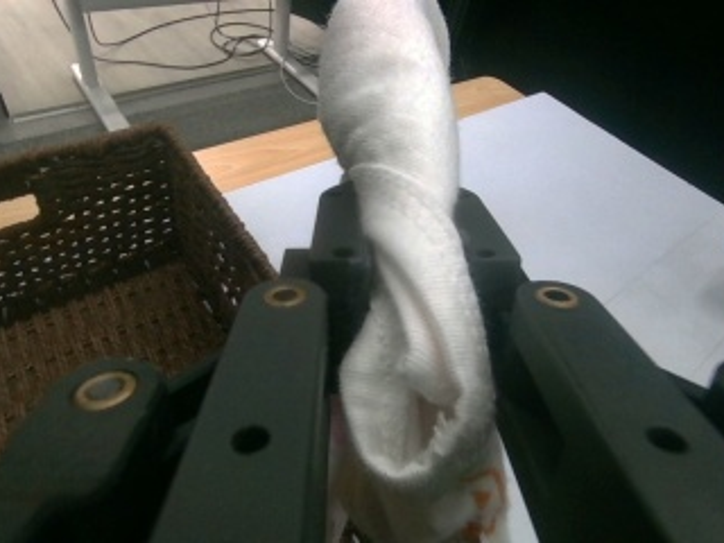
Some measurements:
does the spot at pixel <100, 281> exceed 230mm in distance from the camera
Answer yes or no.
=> Yes.
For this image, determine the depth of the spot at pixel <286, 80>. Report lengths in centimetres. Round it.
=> 208cm.
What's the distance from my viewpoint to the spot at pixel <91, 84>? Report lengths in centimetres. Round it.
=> 165cm.
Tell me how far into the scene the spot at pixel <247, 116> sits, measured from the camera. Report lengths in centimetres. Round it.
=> 184cm.
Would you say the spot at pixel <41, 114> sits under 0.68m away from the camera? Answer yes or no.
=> No.
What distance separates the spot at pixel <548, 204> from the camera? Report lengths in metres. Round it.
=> 0.56m.
